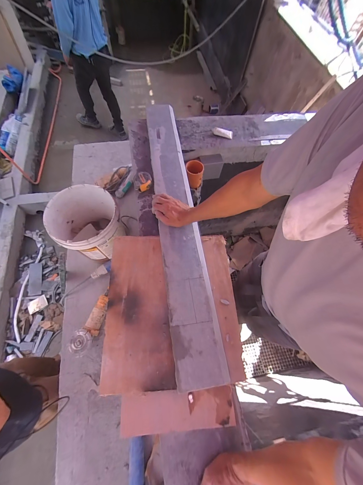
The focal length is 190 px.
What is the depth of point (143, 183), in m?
0.737
